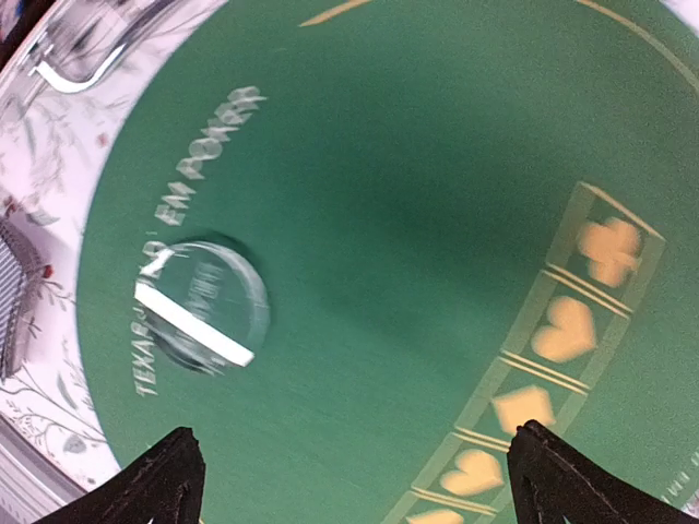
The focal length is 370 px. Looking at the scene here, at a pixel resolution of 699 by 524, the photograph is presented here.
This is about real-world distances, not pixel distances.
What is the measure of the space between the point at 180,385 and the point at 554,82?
23.9cm

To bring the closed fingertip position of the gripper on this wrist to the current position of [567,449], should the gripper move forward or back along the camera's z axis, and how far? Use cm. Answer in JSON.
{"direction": "back", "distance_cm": 2.2}

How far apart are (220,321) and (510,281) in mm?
135

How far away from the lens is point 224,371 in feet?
0.557

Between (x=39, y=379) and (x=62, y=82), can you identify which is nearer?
(x=62, y=82)

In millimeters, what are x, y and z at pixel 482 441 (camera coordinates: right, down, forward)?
(68, 95, 171)

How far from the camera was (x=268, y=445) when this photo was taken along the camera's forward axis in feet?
0.575

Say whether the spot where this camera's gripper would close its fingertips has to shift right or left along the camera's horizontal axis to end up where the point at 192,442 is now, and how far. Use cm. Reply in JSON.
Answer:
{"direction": "left", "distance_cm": 4.8}

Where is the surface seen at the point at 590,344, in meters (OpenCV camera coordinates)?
(0.123, 0.044, 0.162)

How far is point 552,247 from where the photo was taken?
0.510ft

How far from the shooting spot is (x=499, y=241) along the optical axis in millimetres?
156

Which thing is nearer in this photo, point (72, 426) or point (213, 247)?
point (213, 247)

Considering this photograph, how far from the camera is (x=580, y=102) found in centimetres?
14.5

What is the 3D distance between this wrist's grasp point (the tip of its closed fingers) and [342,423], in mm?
83

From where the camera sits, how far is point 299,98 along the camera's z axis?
150 mm

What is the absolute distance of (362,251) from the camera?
0.159 meters

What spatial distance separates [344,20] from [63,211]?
0.581 feet

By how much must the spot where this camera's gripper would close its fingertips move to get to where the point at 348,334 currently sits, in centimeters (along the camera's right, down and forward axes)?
(-0.2, -1.9, 7.1)

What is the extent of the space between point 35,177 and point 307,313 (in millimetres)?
182

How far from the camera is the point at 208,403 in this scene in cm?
17.3

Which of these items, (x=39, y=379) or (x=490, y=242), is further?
(x=39, y=379)

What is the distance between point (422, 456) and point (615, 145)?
7.36 inches

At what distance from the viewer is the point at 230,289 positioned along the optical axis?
16.3cm

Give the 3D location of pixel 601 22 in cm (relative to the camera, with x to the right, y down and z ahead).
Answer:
(13.1, -12.5, 13.7)

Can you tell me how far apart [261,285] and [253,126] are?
71 millimetres
